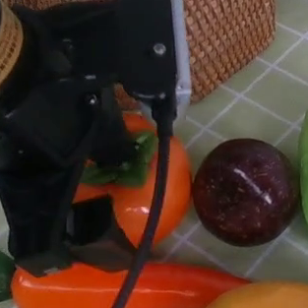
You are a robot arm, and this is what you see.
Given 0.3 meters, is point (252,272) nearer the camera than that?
no
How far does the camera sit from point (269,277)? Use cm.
53.6 centimeters
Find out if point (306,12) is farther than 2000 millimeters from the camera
no
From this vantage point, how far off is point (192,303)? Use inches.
20.0 inches
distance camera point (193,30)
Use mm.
580 millimeters
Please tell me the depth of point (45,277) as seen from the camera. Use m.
0.506 meters
